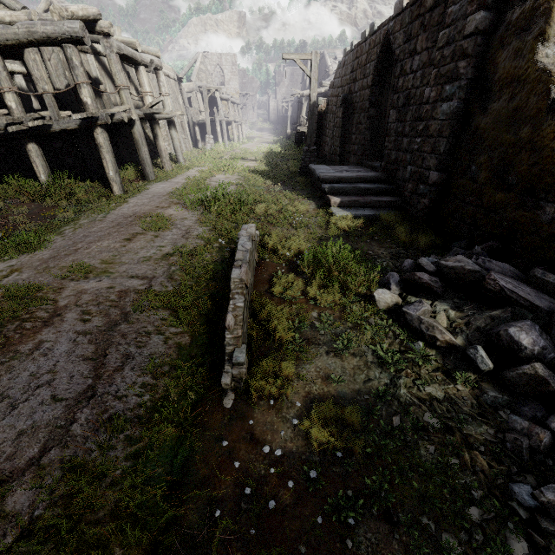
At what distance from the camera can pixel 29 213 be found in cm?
836

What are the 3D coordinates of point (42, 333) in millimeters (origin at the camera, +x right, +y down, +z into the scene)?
(-3256, 774, 3838)

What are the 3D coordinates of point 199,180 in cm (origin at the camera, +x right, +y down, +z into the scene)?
(-315, -388, 1114)

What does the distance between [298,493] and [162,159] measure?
14.9 meters

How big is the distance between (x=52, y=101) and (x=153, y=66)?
6.37 metres

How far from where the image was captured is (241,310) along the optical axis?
11.2ft

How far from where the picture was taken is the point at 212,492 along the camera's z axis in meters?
2.50

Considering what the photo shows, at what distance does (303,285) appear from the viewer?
4.92 metres

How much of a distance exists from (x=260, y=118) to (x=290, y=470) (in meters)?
80.6

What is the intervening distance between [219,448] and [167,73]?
84.1 ft

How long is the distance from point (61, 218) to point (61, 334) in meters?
5.67

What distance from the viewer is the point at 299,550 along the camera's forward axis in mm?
2193

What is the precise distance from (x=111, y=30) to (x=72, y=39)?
2.65m

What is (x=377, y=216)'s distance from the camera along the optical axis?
803 cm

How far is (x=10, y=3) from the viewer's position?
941 centimetres

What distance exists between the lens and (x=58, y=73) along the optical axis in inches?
403

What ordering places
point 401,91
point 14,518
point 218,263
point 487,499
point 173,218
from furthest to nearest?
point 401,91 → point 173,218 → point 218,263 → point 487,499 → point 14,518

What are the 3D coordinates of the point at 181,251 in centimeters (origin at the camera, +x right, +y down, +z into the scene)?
(-199, -55, 578)

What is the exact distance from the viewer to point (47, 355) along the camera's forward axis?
350cm

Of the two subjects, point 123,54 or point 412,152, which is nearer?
point 412,152

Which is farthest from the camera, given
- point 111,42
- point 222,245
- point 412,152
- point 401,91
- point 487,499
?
point 111,42

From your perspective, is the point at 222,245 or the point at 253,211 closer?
the point at 222,245
